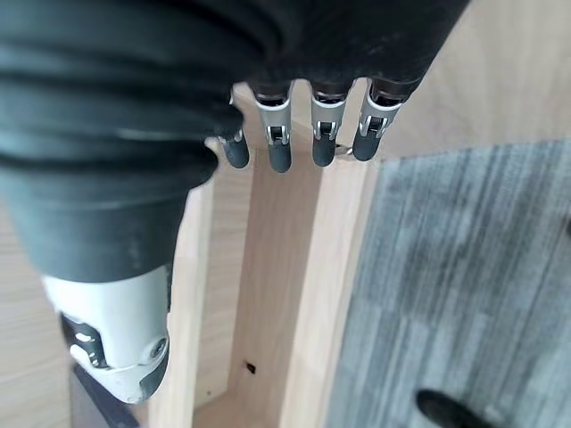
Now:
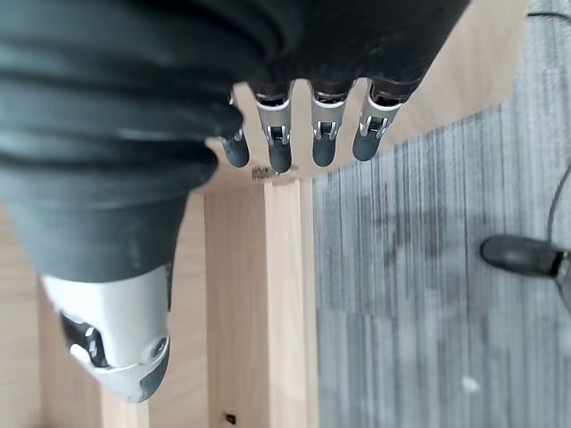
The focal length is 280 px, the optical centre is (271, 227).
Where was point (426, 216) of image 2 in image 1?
[507, 235]
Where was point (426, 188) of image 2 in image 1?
[518, 204]
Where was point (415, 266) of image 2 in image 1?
[474, 285]
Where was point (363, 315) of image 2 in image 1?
[400, 316]
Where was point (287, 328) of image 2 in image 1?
[318, 307]
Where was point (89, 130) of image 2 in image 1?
on the gripper
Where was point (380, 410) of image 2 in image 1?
[392, 403]
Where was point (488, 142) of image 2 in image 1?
out of view
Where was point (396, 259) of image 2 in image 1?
[454, 273]
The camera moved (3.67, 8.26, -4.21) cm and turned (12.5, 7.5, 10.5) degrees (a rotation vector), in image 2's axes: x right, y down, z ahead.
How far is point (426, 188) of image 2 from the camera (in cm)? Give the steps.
Same point in image 1: (518, 204)
Lens distortion: small
With the camera's turn undone = (518, 204) rotated by (-12.5, -7.5, -10.5) degrees = (455, 227)
Disparity in y = 227 - 188 = 39 px
Pixels from centre = 227 - 227 = 0 px
Depth = (focal length · move down - pixels from centre · move ahead) / disparity = (280 · 8.26 - 0 · (-4.21)) / 39 = (2312.8 - 0) / 39 = 2312.8 / 39 = 59.3 cm
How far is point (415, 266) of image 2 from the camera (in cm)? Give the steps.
Same point in image 1: (474, 285)
Lens distortion: small
With the camera's turn undone = (474, 285) rotated by (-12.5, -7.5, -10.5) degrees = (444, 310)
Disparity in y = 310 - 266 = 44 px
Pixels from centre = 310 - 227 = 83 px
Depth = (focal length · move down - pixels from centre · move ahead) / disparity = (280 · 8.26 - 83 · (-4.21)) / 44 = (2312.8 - (-349.43)) / 44 = 2662.23 / 44 = 60.5 cm
